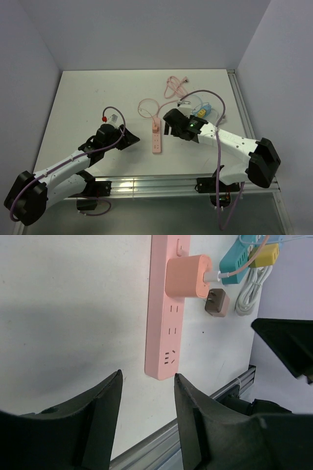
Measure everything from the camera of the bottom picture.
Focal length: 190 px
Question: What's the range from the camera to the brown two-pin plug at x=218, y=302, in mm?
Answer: Roughly 339 millimetres.

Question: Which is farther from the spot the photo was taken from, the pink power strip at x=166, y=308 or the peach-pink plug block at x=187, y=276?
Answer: Probably the pink power strip.

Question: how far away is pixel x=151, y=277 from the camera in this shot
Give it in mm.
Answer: Close to 231 millimetres.

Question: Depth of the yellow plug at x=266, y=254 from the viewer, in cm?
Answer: Its depth is about 35.7 centimetres.

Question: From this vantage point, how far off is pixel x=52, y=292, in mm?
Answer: The depth is 158 millimetres.

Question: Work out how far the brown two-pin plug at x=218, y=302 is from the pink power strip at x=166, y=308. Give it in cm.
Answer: I get 15.2 centimetres.

